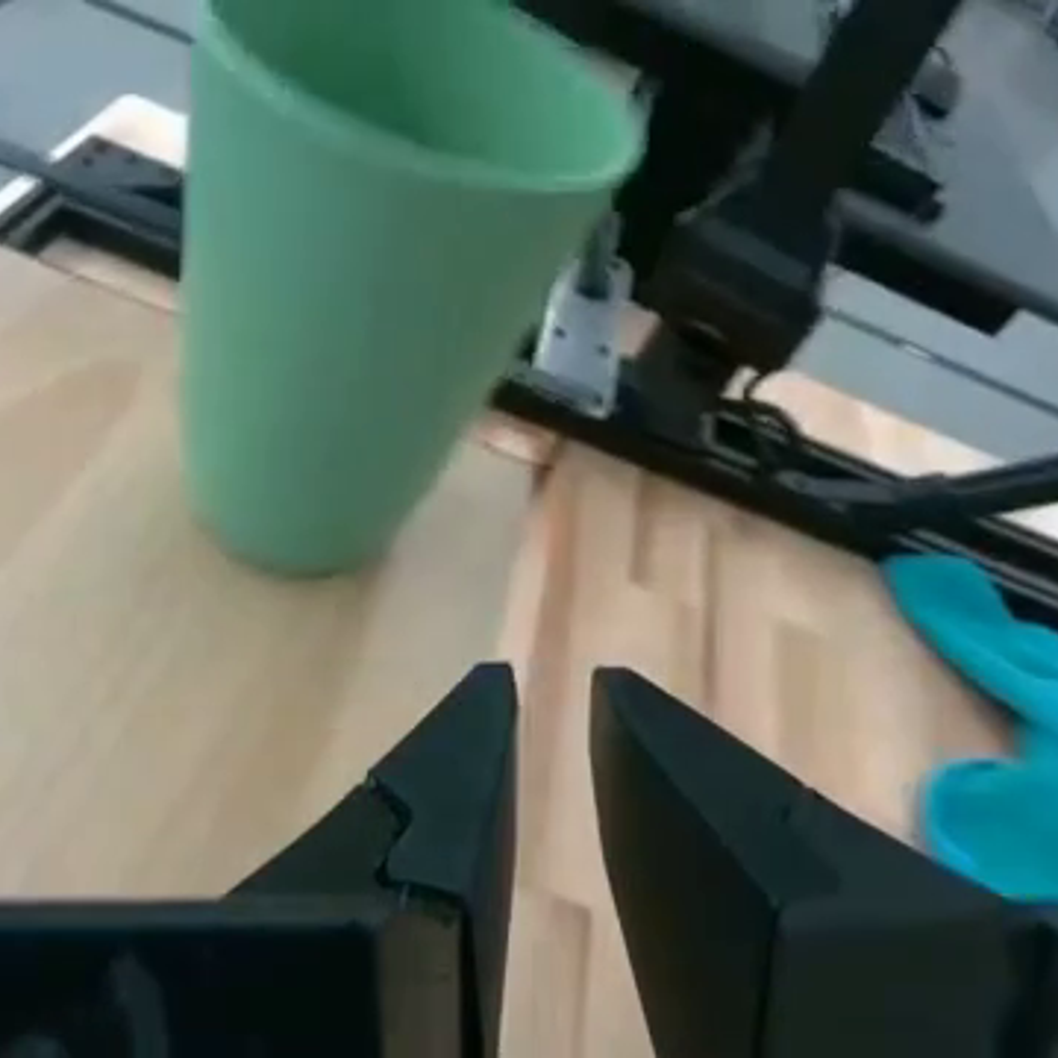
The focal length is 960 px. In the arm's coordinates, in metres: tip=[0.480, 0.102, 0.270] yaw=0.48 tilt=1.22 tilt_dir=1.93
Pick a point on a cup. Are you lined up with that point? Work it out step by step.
Cup: pixel (360, 295)
Going straight down, the gripper lands at: (353, 1041)
Error right in the image ~ -0.031 m
Error up in the image ~ 0.086 m
Image right, in the arm's axes = (cos(yaw), sin(yaw)) = (cos(0.48), sin(0.48)) = (0.887, 0.462)
Image up, in the arm's axes = (-sin(yaw), cos(yaw)) = (-0.462, 0.887)
Move = error right * image right + error up * image up = -0.031 * (0.887, 0.462) + 0.086 * (-0.462, 0.887) = (-0.067, 0.062) m
Target = tip + move = (0.480, 0.102) + (-0.067, 0.062) = (0.413, 0.164) m
Distance to move = sqrt((-0.067)**2 + 0.062**2) = 0.091 m
Lined up (within 0.02 m)? 0.091 >= 0.02, so no
